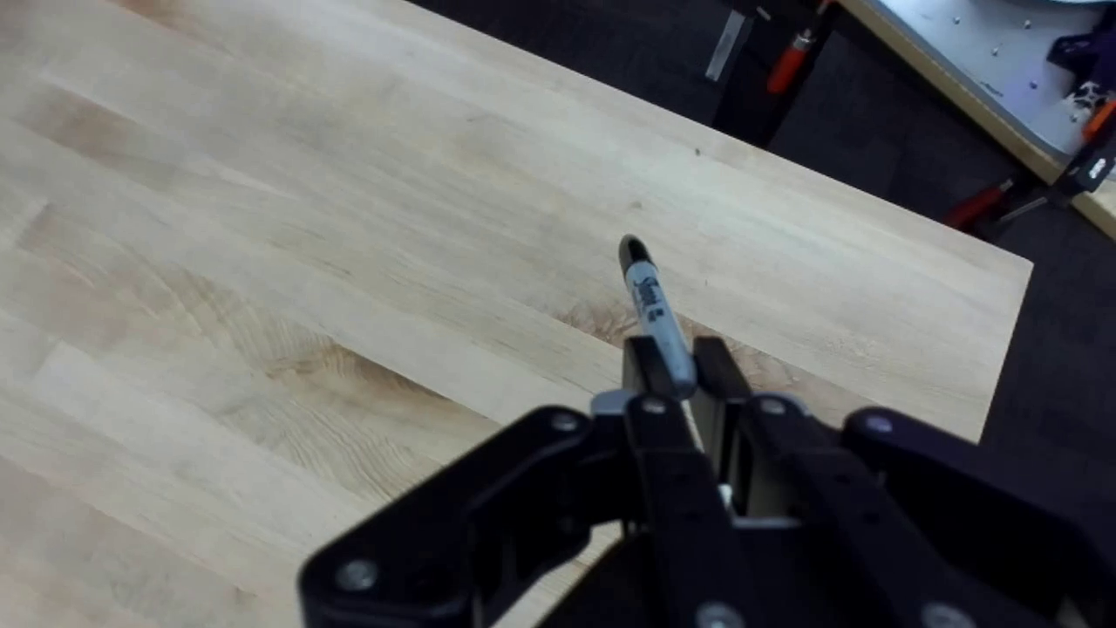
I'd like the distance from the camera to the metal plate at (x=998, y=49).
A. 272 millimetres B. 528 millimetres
B.
